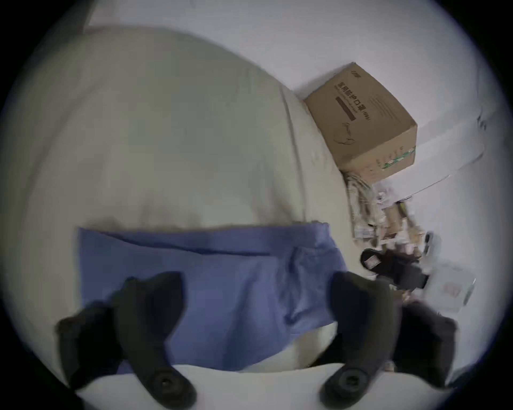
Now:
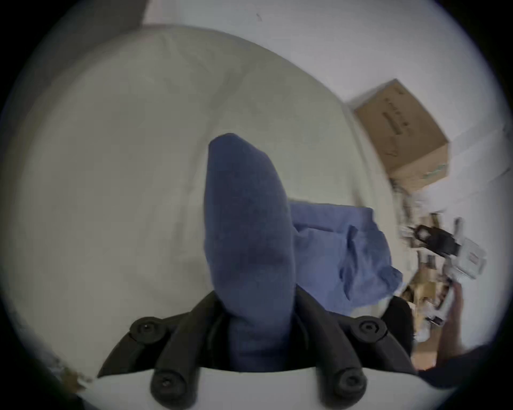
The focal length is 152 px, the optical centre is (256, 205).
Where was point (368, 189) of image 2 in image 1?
[291, 188]
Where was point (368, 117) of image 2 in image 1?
[318, 105]
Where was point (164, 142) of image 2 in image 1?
out of view
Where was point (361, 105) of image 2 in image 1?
[311, 92]
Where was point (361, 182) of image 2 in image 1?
[276, 179]
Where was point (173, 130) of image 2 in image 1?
out of view
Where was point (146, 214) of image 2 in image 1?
out of view
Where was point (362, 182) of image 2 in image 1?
[280, 179]
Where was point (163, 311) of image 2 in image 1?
out of view
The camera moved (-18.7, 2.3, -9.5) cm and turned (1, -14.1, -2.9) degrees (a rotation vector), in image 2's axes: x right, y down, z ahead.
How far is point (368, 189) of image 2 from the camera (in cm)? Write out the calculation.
Match in image 1: (291, 188)
Lens distortion: too large to triangulate
Estimated depth: about 37.1 cm
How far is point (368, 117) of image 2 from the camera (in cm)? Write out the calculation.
Match in image 1: (318, 105)
Lens distortion: too large to triangulate
Estimated depth: about 76.9 cm
